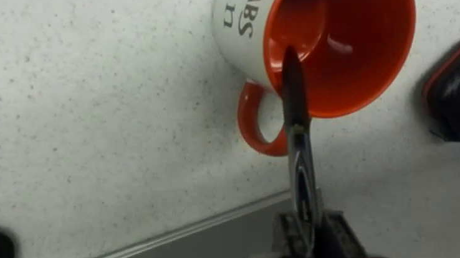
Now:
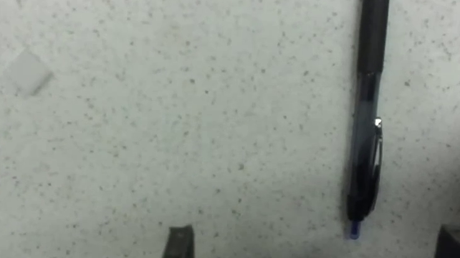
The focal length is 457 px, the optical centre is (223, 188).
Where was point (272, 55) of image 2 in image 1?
out of view
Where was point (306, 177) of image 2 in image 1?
[85, 63]
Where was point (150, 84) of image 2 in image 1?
out of view
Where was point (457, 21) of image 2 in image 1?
out of view
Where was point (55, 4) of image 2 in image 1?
out of view
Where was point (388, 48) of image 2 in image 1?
out of view
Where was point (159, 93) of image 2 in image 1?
out of view
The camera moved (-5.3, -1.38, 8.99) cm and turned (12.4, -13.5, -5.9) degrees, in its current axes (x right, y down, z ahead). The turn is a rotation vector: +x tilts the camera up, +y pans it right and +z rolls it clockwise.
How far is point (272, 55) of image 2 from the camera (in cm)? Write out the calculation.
In image 1: out of view, so can't triangulate
Depth ≈ 21.5 cm
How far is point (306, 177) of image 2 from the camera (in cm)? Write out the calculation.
In image 1: (85, 63)
Lens distortion: small
With the camera's turn undone = (85, 63) rotated by (-12.4, 13.5, 5.9) degrees = (207, 161)
Shift in x = 207 - 306 = -99 px
Pixels from centre = 207 - 223 = -16 px
Depth = (focal length × move right - pixels from centre × move ahead) / shift = (457 × (-5.3) - (-16) × 8.99) / (-99) = (-2422.1 - (-143.84)) / (-99) = -2278.26 / (-99) = 23.0 cm
